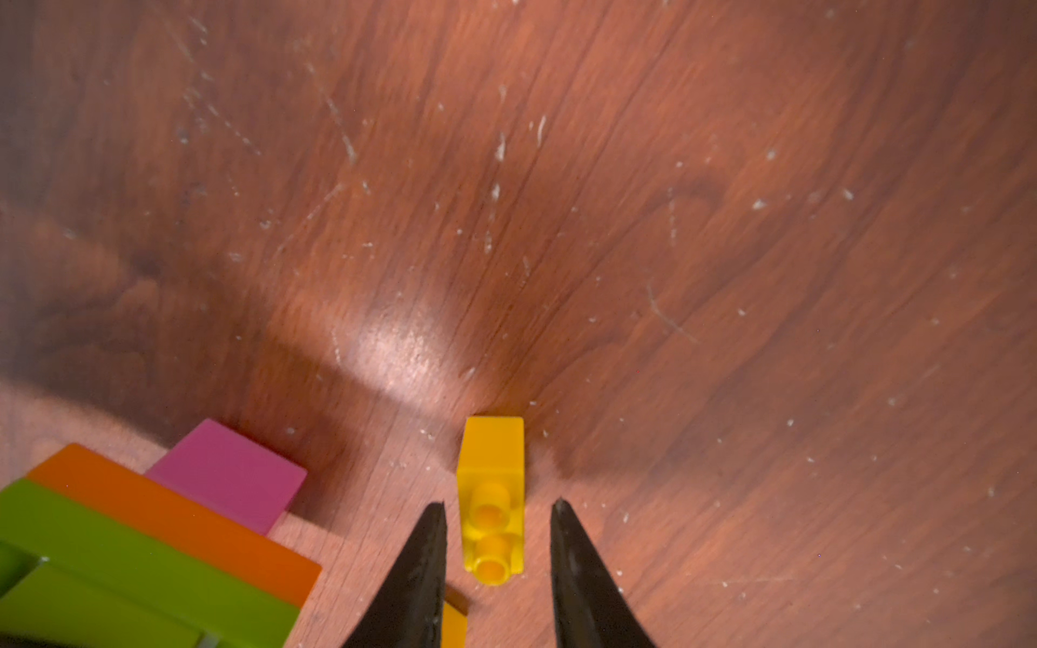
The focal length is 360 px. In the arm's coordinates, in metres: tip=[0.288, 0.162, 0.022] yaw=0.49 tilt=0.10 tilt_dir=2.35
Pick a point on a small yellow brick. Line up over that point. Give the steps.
Small yellow brick: pixel (492, 465)
Going straight down, the gripper lands at: (503, 524)
Offset right in the picture ~ -0.003 m
Offset up in the picture ~ 0.021 m
Picture right, in the arm's axes = (cos(yaw), sin(yaw)) = (cos(0.49), sin(0.49)) = (0.882, 0.471)
Picture up, in the arm's axes = (-sin(yaw), cos(yaw)) = (-0.471, 0.882)
Move = offset right * picture right + offset up * picture up = -0.003 * (0.882, 0.471) + 0.021 * (-0.471, 0.882) = (-0.013, 0.017) m
New position = tip + move = (0.288, 0.162) + (-0.013, 0.017) = (0.275, 0.179) m
Distance to move = sqrt((-0.013)**2 + 0.017**2) = 0.021 m
Already lined up (within 0.02 m)? 0.021 >= 0.02, so no
